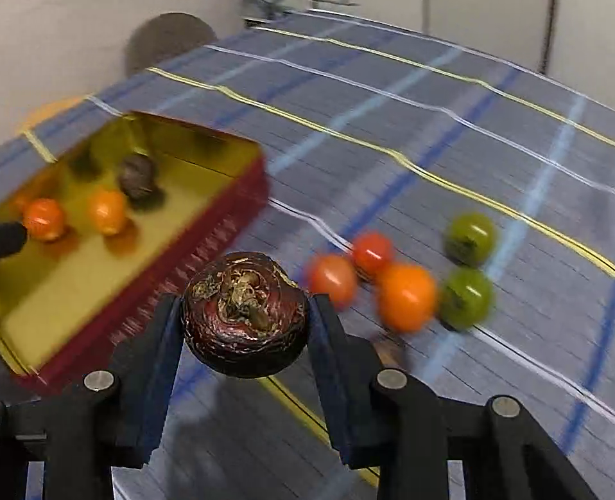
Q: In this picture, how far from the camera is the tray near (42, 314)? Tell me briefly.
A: I'd estimate 245 millimetres.
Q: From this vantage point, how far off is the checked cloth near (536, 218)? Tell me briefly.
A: The checked cloth near (536, 218) sits about 288 millimetres away.
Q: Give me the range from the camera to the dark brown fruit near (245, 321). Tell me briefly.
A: Roughly 106 millimetres.
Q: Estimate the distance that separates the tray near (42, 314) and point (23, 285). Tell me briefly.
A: I get 42 millimetres.
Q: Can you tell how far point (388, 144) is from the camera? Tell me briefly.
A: Its depth is about 361 millimetres.
